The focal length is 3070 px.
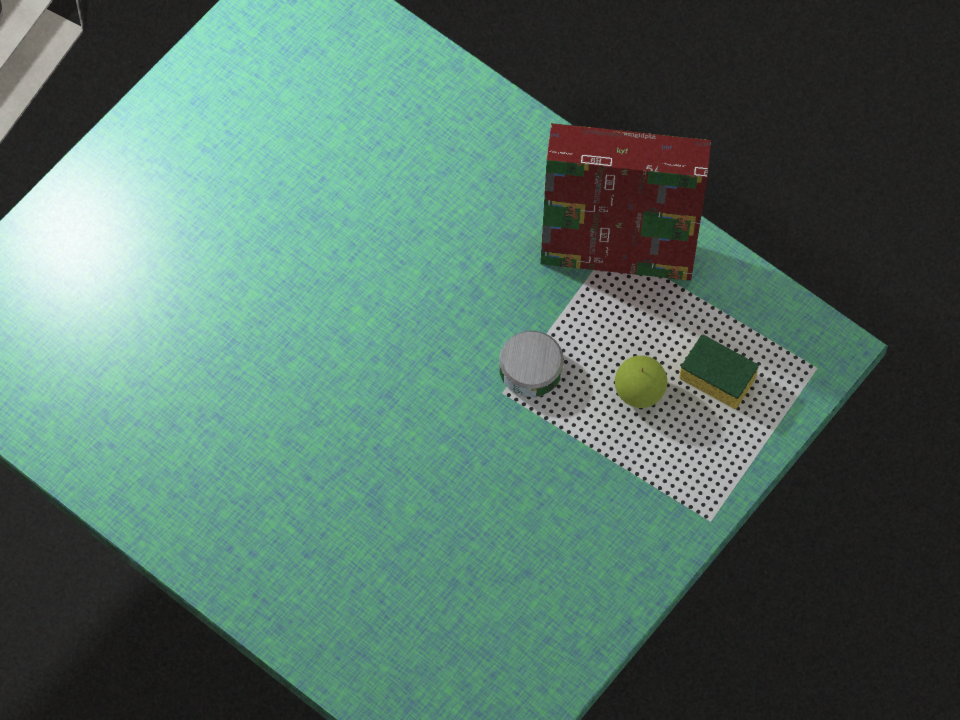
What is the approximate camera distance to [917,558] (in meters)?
4.860

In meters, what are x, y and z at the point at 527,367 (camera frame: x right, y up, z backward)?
(0.063, -0.010, -4.041)

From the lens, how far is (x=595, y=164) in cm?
388.4

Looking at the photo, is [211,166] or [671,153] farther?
[211,166]

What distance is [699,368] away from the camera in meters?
4.037

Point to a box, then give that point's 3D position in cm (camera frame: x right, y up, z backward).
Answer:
(623, 201), at (18.5, 20.4, -395.9)

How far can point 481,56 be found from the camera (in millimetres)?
5249

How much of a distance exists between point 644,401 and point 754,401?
0.155 m

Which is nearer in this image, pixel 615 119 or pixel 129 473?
pixel 129 473

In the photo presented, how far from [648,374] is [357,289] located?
41.9 centimetres

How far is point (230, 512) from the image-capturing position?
3.986m

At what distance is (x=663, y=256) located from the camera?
4083mm

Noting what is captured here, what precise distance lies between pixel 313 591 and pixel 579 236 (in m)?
0.588

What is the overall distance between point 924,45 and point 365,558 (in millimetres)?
1779

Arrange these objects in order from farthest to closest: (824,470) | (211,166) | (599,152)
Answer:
1. (824,470)
2. (211,166)
3. (599,152)

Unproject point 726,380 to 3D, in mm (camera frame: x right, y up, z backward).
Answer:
(324, -27, -4030)

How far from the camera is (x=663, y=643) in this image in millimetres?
4795

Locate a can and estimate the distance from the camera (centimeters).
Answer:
(531, 363), 404.3 centimeters

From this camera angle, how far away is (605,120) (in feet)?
17.051
